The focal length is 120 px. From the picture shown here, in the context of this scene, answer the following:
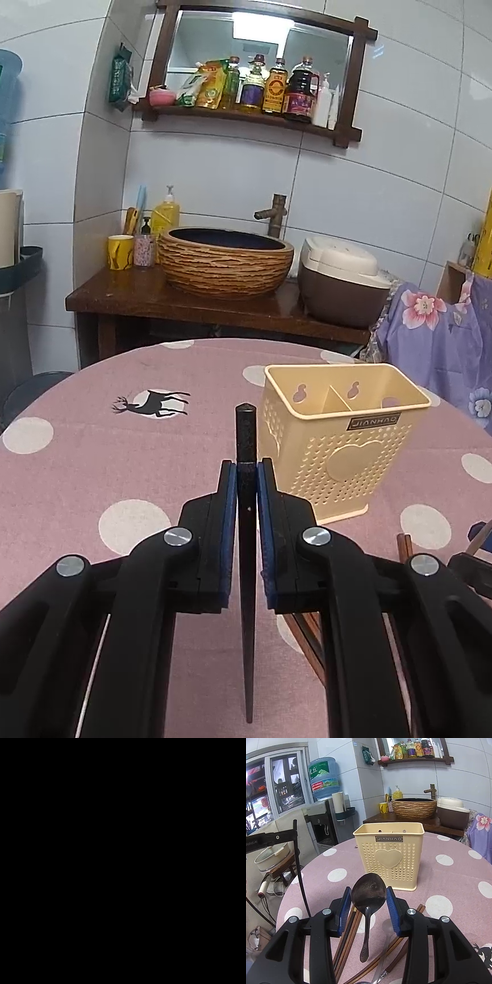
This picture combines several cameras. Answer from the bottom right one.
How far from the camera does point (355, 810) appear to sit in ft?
3.27

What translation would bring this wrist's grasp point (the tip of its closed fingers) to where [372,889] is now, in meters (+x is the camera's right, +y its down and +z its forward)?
(0.002, -0.008, -0.018)

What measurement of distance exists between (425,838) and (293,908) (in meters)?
0.60

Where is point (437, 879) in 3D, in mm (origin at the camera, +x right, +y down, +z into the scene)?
(194, 54, 283)

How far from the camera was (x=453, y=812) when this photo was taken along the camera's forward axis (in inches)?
19.52

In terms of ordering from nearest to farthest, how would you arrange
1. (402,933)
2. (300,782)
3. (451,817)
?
1. (402,933)
2. (451,817)
3. (300,782)

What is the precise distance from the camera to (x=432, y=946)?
0.15 metres

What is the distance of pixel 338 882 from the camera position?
0.35 metres

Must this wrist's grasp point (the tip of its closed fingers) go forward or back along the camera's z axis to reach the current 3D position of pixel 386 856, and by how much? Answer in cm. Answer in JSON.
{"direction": "forward", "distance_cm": 10.7}

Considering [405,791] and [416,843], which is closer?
[416,843]

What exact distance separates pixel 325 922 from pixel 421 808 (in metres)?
0.82

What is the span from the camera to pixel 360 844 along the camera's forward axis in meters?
0.24

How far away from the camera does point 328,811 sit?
31.90 inches

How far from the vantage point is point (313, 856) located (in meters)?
1.14

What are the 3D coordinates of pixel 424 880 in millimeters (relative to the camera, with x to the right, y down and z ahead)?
(152, 55, 294)

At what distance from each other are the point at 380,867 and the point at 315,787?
3.059 feet

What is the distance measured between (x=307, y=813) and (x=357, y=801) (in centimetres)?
49.4

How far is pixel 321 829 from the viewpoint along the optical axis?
1.03 metres

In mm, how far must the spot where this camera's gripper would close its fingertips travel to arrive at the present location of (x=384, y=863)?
128

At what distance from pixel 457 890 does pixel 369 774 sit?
1.10 meters

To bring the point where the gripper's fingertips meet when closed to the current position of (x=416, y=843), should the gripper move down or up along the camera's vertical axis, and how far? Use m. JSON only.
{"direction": "up", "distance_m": 0.067}

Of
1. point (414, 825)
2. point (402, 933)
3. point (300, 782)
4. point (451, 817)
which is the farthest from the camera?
point (300, 782)

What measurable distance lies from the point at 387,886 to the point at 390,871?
5.5 cm

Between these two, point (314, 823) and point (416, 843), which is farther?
point (314, 823)

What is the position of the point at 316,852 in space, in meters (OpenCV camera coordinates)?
(-0.568, -0.088, 1.165)

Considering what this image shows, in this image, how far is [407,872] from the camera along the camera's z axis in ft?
0.82

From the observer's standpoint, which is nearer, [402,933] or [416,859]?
[402,933]
